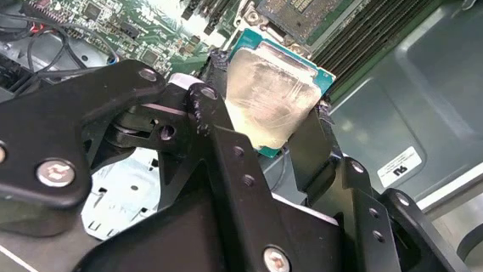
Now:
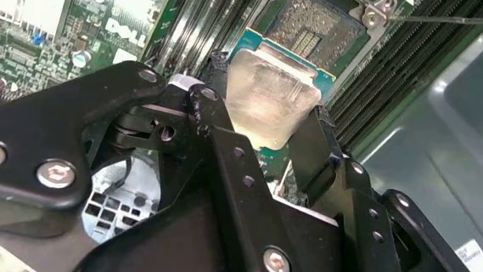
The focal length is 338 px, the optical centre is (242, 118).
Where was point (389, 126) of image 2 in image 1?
[363, 76]
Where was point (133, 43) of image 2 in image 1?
out of view
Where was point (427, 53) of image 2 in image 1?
[397, 18]
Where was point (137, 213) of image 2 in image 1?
hidden
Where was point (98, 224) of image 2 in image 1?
hidden
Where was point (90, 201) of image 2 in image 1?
hidden
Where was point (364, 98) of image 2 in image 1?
[345, 50]
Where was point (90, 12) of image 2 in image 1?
out of view
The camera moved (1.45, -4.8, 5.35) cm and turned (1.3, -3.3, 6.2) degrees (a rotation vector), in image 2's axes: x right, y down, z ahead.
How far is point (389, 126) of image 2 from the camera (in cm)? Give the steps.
In image 1: (363, 76)
Lens distortion: small
With the camera's turn undone = (363, 76) rotated by (-1.3, 3.3, -6.2) degrees = (380, 69)
Disparity in y = 69 - 126 = -57 px
Pixels from centre = 69 - 118 = -49 px
Depth = (focal length * move down - pixels from centre * move ahead) / disparity = (338 * (-4.8) - (-49) * 5.35) / (-57) = (-1622.4 - (-262.15)) / (-57) = -1360.25 / (-57) = 23.9 cm
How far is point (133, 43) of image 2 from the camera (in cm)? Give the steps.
In image 1: out of view, so can't triangulate
Depth ~ 21.4 cm
